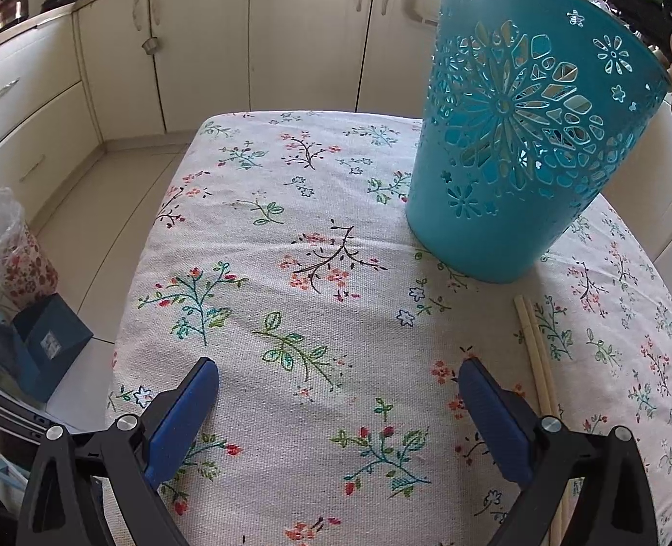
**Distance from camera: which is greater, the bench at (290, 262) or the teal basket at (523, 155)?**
The more distant is the bench.

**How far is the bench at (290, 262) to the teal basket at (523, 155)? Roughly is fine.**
Close to 12 centimetres.

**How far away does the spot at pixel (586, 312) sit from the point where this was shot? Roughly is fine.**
16 centimetres or so.

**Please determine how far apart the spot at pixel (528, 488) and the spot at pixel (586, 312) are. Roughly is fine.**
Around 18 centimetres.

